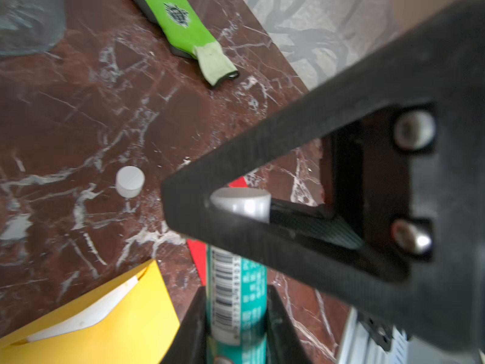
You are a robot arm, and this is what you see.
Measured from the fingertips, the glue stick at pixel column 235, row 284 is 3.8 centimetres away.
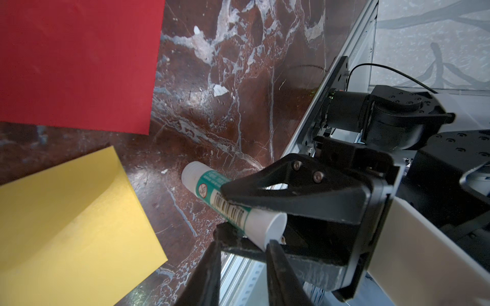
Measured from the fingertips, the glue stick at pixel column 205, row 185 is 4.9 centimetres away.
